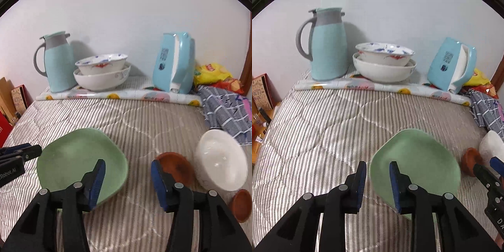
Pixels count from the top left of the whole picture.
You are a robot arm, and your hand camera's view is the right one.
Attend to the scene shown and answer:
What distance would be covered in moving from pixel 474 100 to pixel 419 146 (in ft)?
1.059

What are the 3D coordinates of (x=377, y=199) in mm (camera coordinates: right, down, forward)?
(-1, 118, 164)

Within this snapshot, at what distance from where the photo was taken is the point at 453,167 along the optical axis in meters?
0.176

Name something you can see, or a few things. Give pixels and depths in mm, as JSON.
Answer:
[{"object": "light blue thermos jug", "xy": [328, 44], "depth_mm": 256}, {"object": "fruit-print mat", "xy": [379, 88], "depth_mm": 317}]

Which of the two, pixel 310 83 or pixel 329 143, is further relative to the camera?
pixel 310 83

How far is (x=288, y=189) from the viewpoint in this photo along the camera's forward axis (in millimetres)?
148

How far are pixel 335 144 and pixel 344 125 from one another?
4.9 cm

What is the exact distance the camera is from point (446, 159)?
18.8 centimetres

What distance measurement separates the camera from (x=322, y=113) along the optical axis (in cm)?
26.0

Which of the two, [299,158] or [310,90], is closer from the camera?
[299,158]

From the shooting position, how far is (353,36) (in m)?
0.348

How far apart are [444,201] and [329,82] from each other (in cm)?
35.4

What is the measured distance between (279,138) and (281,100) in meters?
0.507

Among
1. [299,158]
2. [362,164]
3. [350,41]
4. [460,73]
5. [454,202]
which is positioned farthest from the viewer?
[350,41]

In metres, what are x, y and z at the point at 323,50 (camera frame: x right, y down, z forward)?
(-0.154, -0.217, 0.263)

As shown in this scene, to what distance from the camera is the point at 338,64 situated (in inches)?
12.72

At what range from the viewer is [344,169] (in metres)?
0.191

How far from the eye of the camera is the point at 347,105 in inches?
11.18
